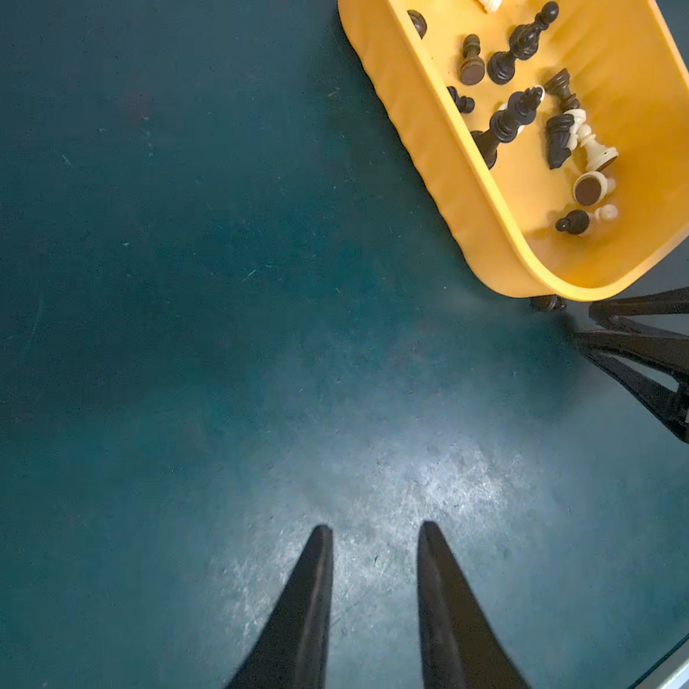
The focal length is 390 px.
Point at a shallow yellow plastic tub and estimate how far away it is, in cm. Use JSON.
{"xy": [606, 39], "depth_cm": 24.6}
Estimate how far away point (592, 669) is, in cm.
25.1
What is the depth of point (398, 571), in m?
0.22
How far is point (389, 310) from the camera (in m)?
0.23
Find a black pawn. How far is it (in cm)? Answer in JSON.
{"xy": [526, 34], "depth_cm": 24.9}
